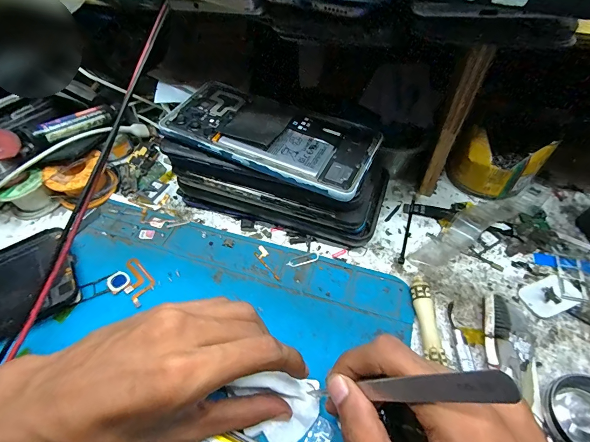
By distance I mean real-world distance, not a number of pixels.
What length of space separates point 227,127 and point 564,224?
0.285 m

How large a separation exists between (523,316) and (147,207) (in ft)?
1.030

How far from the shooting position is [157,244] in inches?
10.93

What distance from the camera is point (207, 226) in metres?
0.287

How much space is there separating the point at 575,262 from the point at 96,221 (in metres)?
0.392

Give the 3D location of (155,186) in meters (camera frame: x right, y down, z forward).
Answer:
(-0.138, -0.034, 0.320)

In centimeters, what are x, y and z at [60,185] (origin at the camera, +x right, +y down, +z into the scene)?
(-20.9, -3.2, 28.6)

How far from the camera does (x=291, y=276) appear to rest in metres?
0.254

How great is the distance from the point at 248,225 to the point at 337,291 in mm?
96

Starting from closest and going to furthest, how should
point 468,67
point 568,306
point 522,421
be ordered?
point 522,421
point 468,67
point 568,306

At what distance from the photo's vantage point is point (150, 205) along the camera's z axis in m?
0.305

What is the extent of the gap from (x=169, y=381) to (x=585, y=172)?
37.0 cm

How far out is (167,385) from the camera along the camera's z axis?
132 mm

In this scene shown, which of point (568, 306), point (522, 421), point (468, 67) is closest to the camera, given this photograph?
point (522, 421)

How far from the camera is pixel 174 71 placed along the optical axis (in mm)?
343

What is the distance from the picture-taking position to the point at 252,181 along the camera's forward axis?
0.245m

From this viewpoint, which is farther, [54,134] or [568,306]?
[54,134]

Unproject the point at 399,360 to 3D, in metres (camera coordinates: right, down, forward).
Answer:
(0.044, 0.059, 0.141)

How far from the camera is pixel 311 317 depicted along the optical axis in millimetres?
236

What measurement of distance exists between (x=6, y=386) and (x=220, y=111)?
215mm

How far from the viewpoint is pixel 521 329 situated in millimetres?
224

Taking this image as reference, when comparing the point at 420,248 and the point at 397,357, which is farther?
the point at 420,248
